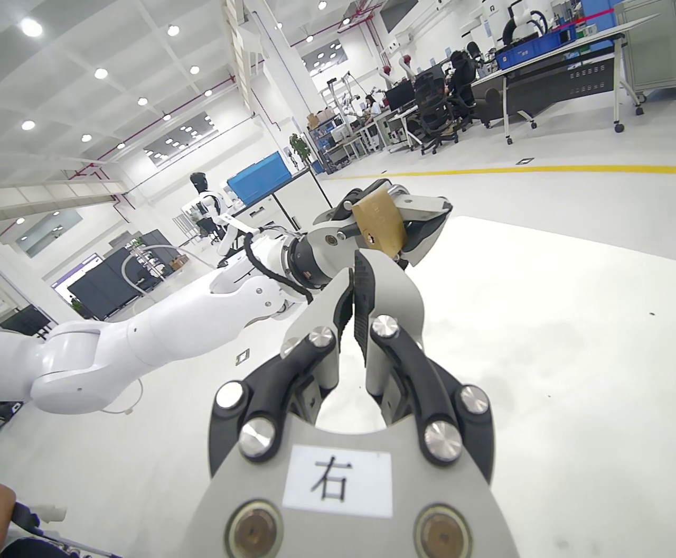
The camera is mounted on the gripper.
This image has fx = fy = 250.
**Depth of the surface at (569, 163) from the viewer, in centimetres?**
Somewhere near 183.1cm.

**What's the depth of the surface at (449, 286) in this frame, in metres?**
Estimated at 0.438m.

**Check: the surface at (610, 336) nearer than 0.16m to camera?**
No

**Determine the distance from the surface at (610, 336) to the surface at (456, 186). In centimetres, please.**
It comes to 262.0cm.

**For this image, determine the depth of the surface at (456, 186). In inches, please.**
Its depth is about 99.8in.

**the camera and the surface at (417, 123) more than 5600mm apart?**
No

